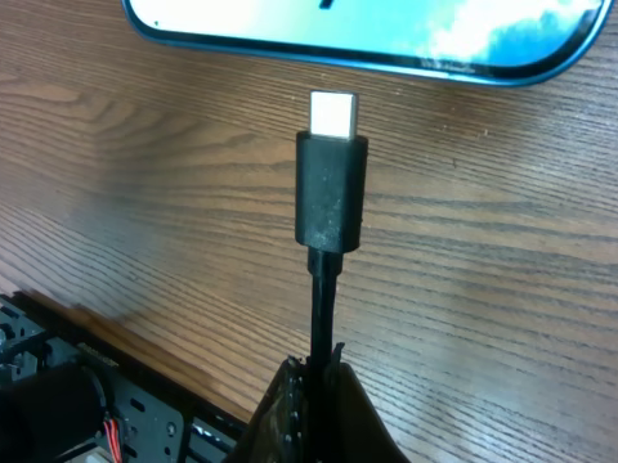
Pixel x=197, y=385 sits 0.330 meters from the camera.
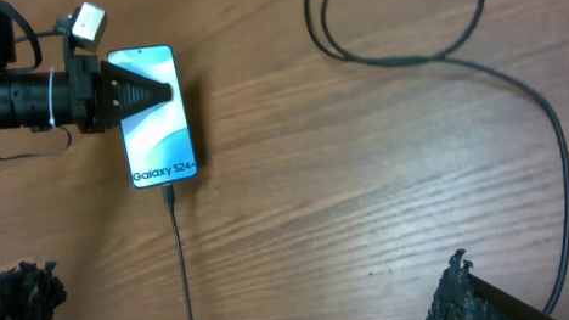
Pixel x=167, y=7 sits 0.579 meters from the camera.
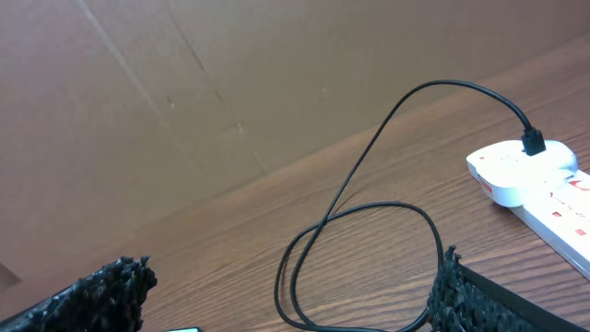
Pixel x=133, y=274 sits 0.087 meters from the camera.
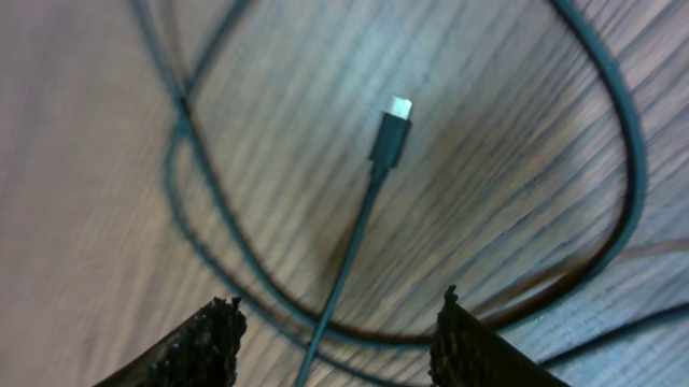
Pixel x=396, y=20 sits 0.135 meters from the camera.
